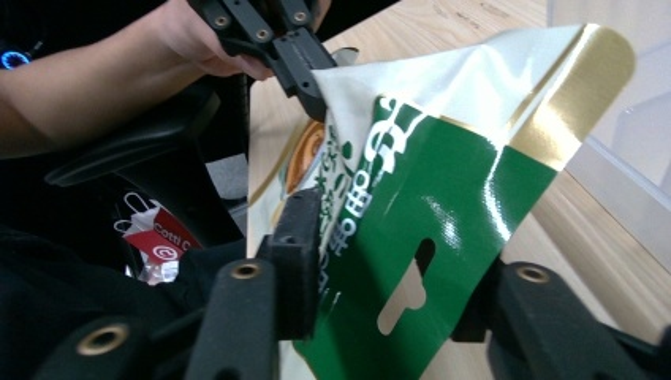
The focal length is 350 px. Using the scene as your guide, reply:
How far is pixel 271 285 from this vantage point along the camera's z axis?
0.064 meters

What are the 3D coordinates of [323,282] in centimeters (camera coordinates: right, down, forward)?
(-0.3, 2.4, 8.9)

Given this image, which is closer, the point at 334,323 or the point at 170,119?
the point at 334,323

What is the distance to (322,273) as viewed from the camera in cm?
9.0

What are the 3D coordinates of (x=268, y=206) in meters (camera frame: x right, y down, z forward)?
(-0.056, 0.014, 0.288)

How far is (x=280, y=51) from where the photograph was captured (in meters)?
0.159

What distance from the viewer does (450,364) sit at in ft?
0.524

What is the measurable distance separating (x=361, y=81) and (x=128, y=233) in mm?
1232

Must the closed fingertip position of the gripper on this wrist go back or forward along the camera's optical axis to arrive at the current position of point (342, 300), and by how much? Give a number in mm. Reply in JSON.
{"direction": "back", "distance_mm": 26}

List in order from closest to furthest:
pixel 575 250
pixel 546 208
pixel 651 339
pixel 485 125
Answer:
pixel 485 125 → pixel 651 339 → pixel 575 250 → pixel 546 208

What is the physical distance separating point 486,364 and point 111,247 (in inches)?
55.20

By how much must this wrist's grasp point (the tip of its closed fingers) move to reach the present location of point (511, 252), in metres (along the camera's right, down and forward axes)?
(0.085, 0.027, 0.069)

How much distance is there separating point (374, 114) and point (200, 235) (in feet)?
1.379

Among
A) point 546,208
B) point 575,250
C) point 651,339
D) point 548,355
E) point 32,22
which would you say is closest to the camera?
point 548,355

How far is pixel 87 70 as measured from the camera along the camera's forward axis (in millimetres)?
295

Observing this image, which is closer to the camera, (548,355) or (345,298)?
(548,355)

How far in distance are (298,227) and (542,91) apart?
58mm

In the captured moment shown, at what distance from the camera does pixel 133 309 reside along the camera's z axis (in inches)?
10.92

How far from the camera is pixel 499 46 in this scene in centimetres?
7.1

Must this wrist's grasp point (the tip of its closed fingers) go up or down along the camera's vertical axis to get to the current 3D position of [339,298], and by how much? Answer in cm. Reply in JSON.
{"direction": "down", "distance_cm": 2.1}

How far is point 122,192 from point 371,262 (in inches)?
50.61

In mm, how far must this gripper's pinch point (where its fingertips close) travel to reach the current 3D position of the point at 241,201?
1329

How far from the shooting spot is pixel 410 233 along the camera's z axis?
0.078 meters

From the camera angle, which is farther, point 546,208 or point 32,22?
point 32,22

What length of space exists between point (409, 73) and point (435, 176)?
1.05 inches

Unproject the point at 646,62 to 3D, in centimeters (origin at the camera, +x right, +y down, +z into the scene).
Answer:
(14.1, -5.8, 15.5)

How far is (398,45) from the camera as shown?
37.8 cm
